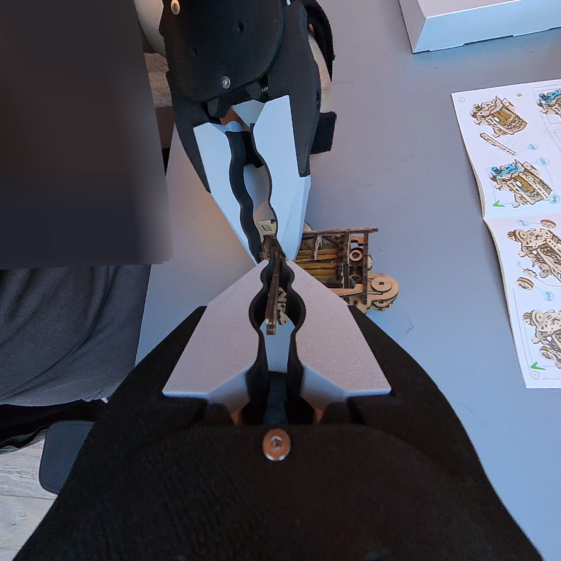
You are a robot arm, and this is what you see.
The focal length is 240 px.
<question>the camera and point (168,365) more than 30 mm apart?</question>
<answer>Yes.</answer>
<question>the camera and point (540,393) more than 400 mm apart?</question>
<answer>No.</answer>
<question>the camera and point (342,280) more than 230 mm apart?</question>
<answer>No.</answer>
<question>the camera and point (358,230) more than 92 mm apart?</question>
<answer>Yes.</answer>
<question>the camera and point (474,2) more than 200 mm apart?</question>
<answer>Yes.</answer>
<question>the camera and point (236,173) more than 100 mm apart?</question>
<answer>Yes.</answer>
